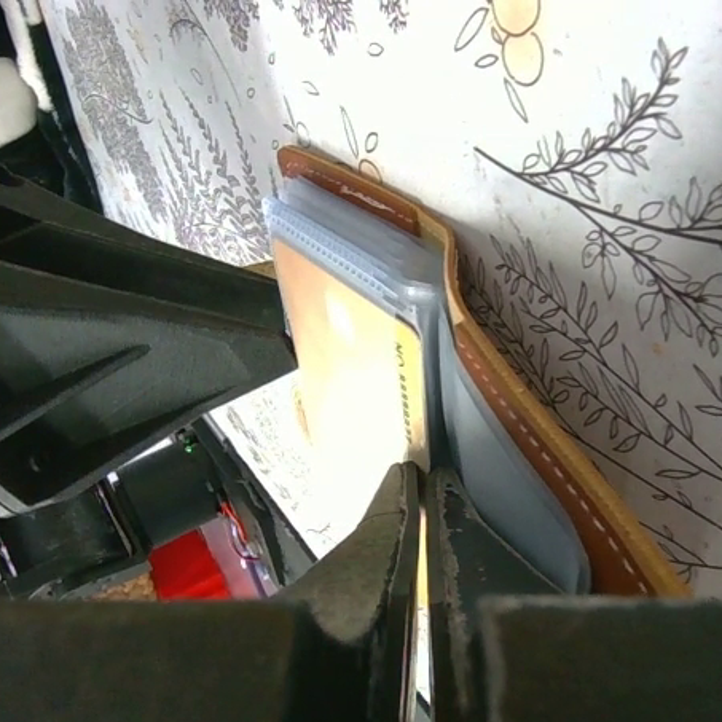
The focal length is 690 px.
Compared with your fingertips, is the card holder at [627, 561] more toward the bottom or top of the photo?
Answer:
bottom
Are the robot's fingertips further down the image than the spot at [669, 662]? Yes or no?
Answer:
no
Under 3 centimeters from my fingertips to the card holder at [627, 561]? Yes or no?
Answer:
no
